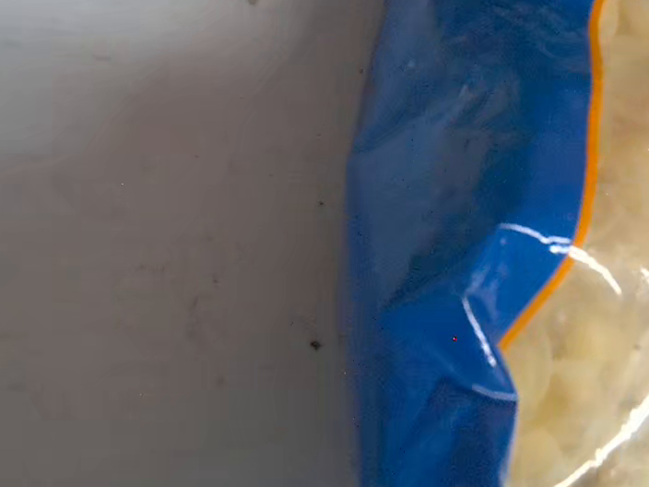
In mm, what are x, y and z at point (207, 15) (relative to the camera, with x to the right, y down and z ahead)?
(-23, -45, 134)

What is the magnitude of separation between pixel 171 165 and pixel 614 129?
85 mm

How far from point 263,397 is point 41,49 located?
0.076 m

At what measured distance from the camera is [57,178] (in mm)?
122

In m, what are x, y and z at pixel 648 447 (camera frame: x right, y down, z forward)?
(0.054, 0.032, 0.098)

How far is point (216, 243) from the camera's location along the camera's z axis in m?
0.136

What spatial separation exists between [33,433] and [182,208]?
0.143 ft

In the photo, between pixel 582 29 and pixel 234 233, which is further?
pixel 234 233

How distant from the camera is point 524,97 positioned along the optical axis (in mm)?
93

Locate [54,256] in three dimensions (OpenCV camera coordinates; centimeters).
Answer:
(-4.5, 0.1, 12.3)

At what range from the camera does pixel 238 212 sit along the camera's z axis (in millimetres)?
138

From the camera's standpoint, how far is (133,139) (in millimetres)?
128

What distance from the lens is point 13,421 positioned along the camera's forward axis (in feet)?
0.398

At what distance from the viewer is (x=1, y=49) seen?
118 millimetres

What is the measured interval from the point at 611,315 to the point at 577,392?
0.013 meters

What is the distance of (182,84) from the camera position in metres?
0.132

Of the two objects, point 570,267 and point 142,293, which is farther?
point 142,293

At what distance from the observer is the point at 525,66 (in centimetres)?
9.5
